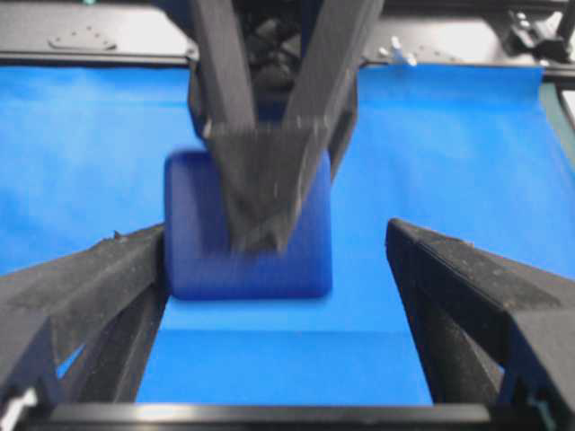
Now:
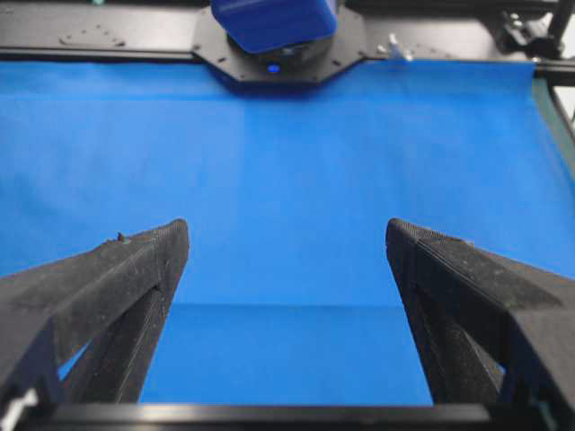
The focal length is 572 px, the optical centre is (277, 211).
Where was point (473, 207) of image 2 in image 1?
[479, 223]
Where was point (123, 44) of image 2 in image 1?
[114, 47]
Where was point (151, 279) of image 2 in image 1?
on the gripper
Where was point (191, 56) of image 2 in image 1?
[185, 60]
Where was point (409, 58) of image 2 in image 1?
[412, 62]
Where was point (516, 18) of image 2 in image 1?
[523, 18]
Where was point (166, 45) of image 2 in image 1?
[159, 48]
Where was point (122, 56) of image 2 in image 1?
[114, 60]
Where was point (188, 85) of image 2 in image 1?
[181, 91]
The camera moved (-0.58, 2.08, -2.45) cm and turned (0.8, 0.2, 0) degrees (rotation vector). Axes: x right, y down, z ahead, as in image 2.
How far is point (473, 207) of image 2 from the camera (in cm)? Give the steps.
Same point in image 1: (479, 223)
Lens distortion: small
With the camera's turn undone = (479, 223) rotated by (-0.8, -0.2, 0) degrees = (477, 231)
Shift in y = 231 - 207 = 24 px
Pixels from centre = 231 - 211 = 20 px
Depth = (focal length × move down - pixels from centre × move ahead) / shift = (572 × 2.08 - 20 × (-2.45)) / 24 = (1189.76 - (-49)) / 24 = 1238.76 / 24 = 51.6 cm
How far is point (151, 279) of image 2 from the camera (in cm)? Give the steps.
Same point in image 1: it moves with the camera, so can't triangulate
Depth by eye ≈ 13.7 cm
